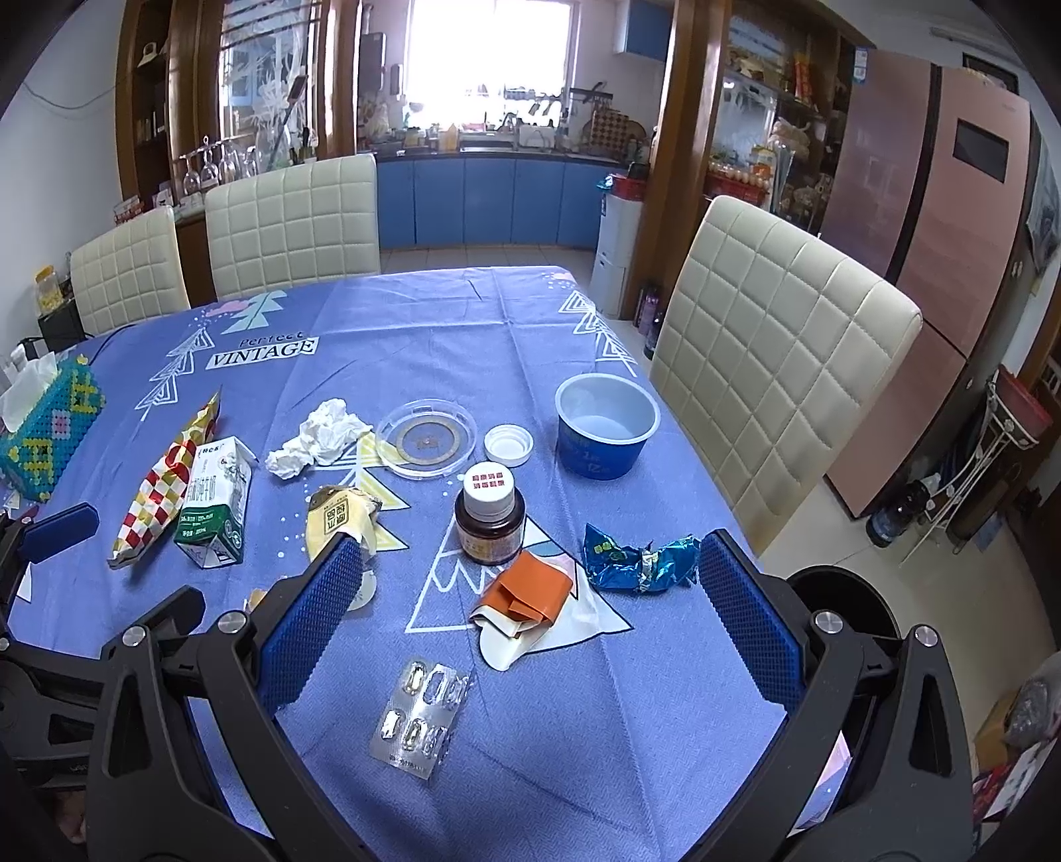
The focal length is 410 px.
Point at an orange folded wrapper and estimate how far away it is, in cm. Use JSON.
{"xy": [528, 591], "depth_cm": 22.4}
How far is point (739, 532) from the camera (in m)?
0.305
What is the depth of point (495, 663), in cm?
21.4
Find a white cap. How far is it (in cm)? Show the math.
Pixel: (508, 443)
Opposite edges: (484, 435), (530, 452)
Size in pixels = √((530 − 484)² + (452 − 435)²) = 49 px
Physical size ≈ 4.2 cm
Distance from the camera = focal length × physical size ÷ size in pixels = 410 × 4.2 ÷ 49 = 35.1 cm
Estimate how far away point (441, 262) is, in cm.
266.9
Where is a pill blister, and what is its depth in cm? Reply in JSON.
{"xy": [422, 717], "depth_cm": 18.5}
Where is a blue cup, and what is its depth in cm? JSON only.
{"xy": [607, 425], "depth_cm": 36.6}
